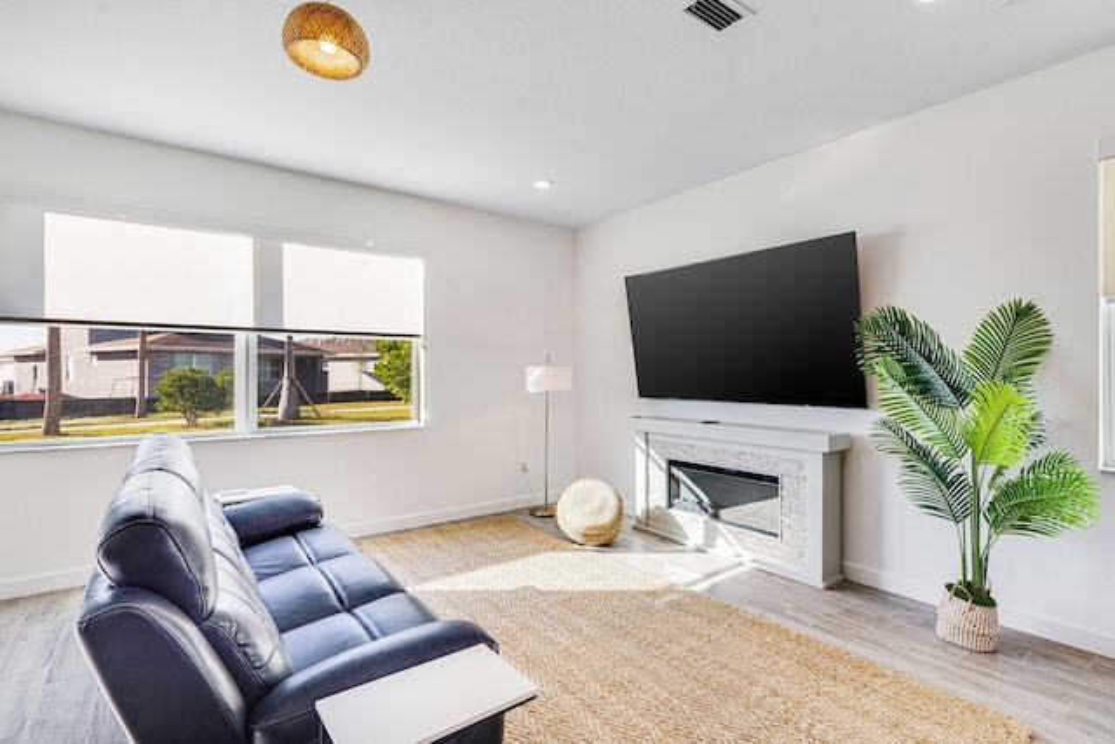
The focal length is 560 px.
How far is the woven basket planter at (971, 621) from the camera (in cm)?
255.2
